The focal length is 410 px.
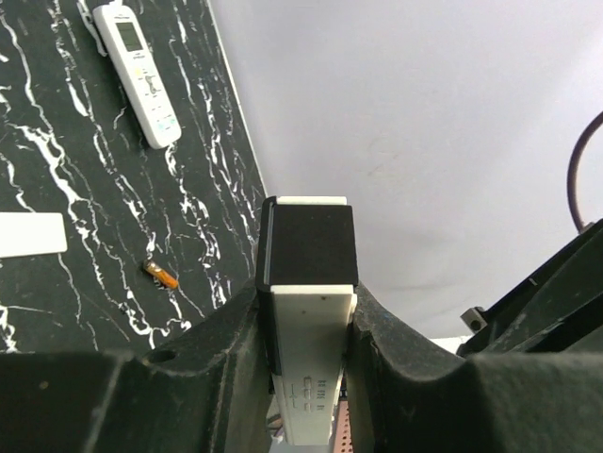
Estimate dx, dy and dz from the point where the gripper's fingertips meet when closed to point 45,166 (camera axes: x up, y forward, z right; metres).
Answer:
(0.063, 0.151, -0.188)

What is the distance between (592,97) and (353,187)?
40.0 cm

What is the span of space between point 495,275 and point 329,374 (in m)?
0.740

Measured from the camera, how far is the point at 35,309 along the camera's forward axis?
0.898ft

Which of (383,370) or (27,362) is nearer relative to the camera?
(27,362)

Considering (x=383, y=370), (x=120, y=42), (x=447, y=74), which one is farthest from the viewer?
(x=447, y=74)

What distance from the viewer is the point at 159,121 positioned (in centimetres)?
41.2

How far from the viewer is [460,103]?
25.87 inches

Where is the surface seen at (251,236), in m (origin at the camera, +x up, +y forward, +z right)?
(-0.015, 0.631, -0.077)

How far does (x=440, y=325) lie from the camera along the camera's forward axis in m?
0.835

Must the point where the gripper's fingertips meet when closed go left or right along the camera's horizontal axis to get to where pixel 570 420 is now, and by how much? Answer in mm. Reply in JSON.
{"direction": "right", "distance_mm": 18}

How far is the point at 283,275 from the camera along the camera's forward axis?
92 mm

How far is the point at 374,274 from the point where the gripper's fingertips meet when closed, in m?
0.689

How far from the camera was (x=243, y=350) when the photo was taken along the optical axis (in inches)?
3.12

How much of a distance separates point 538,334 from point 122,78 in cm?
38.7

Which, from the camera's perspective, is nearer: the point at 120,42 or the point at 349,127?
the point at 120,42

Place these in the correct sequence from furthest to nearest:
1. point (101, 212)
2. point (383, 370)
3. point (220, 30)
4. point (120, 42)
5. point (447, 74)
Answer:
point (220, 30), point (447, 74), point (120, 42), point (101, 212), point (383, 370)

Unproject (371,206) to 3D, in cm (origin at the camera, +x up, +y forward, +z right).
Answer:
(3.8, 76.0, 13.2)

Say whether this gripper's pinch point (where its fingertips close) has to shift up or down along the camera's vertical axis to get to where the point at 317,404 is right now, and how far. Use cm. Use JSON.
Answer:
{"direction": "down", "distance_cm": 4.3}

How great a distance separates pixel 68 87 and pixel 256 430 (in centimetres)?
34.1

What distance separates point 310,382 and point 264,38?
0.671m

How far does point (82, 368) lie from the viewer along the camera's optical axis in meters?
0.034

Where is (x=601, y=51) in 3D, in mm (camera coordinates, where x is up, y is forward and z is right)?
(259, 585, 445)

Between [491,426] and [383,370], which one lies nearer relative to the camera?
[491,426]

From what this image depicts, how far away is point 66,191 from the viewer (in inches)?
12.40

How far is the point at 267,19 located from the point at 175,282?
0.482 m

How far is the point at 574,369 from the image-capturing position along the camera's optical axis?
33mm
